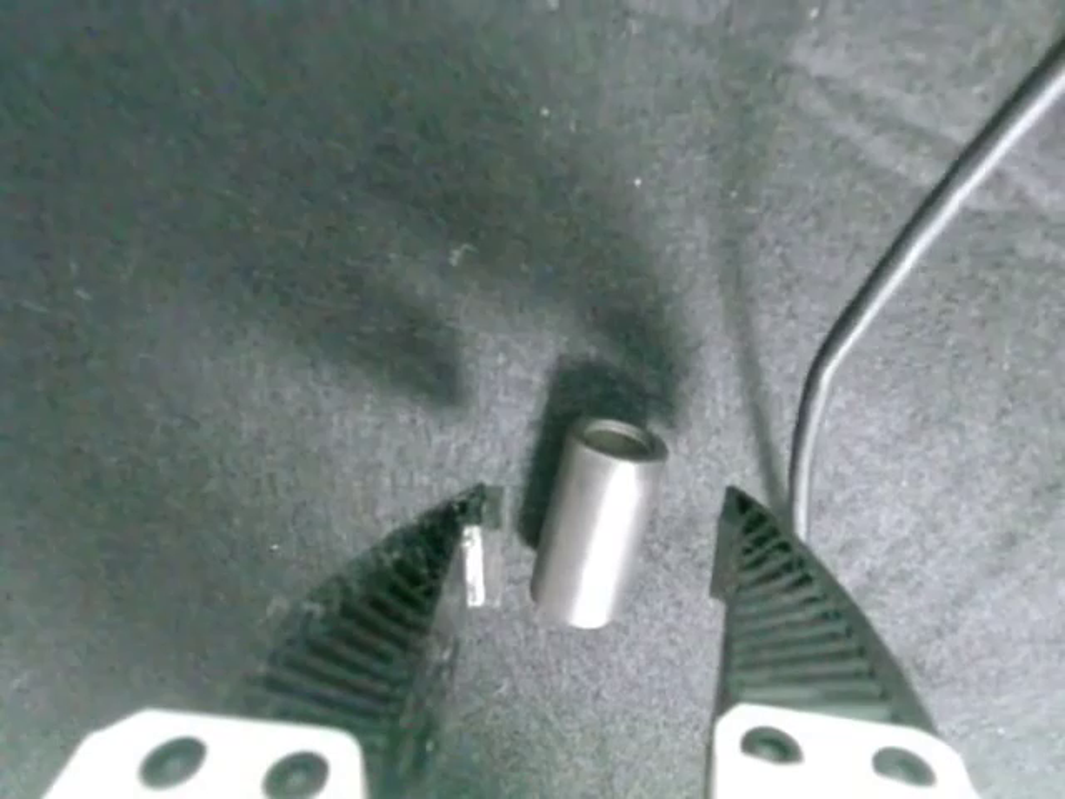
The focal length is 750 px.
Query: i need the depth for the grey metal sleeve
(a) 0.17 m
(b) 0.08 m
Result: a
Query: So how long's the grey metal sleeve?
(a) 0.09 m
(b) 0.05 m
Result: b
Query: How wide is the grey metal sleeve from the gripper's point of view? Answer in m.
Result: 0.02 m.
